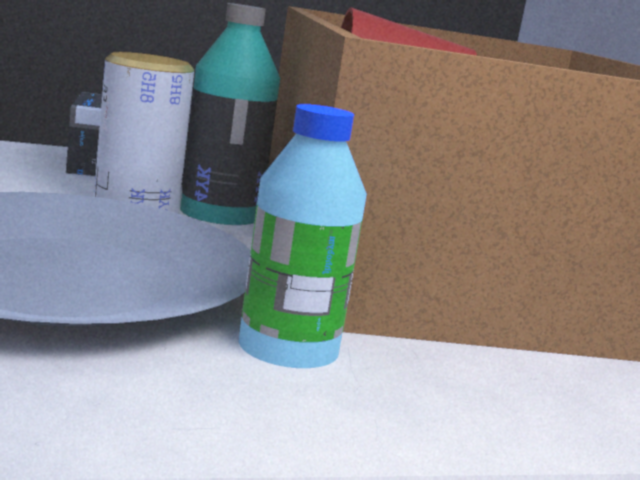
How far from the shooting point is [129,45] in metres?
1.11

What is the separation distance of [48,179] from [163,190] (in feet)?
0.48

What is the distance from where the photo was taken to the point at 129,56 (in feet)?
2.16

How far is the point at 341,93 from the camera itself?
0.48 metres

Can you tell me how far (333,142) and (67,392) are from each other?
177 millimetres

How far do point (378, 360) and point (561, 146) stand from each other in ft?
0.53

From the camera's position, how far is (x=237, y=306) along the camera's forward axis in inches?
21.18

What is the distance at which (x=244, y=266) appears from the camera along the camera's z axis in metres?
0.55

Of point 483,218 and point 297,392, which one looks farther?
point 483,218

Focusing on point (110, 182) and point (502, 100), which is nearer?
point (502, 100)

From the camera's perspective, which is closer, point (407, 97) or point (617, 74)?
point (407, 97)

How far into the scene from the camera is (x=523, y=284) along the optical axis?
1.731 ft

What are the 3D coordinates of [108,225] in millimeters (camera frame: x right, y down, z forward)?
(-149, -10, 619)

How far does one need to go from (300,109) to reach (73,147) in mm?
392

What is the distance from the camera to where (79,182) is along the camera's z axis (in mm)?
763

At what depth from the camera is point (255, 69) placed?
2.227 ft

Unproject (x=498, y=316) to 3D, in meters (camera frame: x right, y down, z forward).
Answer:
(0.108, 0.046, 0.532)
